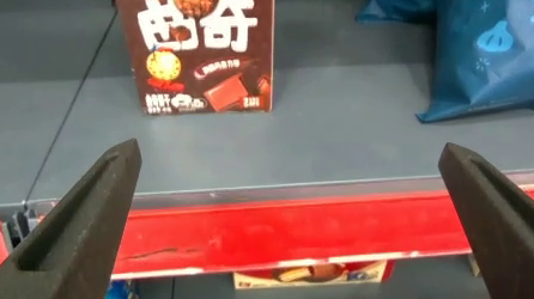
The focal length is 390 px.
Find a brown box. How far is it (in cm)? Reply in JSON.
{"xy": [198, 29], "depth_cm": 23.1}
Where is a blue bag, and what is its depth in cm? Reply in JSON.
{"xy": [532, 23], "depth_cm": 22.8}
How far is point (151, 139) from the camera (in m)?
0.25
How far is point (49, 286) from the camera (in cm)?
7.2
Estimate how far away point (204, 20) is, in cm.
22.8
